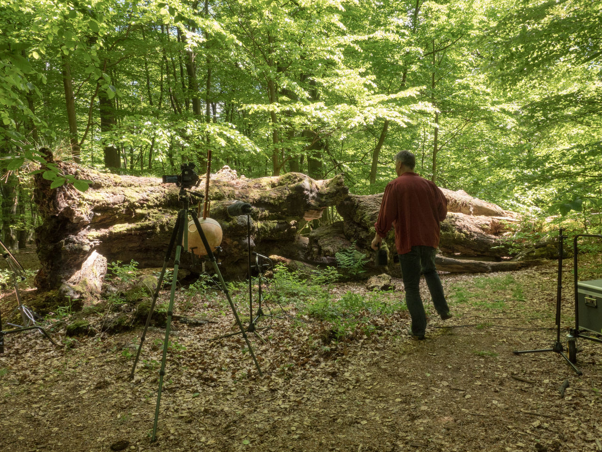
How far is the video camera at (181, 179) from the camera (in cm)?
318.9
